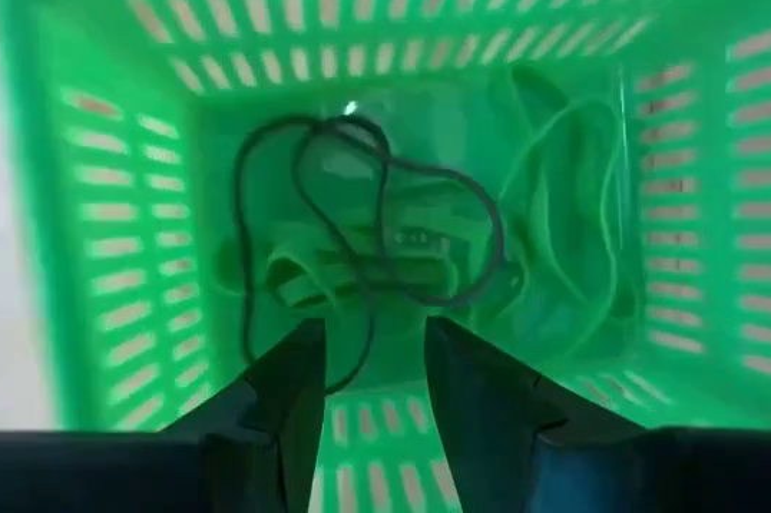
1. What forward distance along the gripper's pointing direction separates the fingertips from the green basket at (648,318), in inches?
0.9 inches
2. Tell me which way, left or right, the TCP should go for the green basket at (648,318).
Right
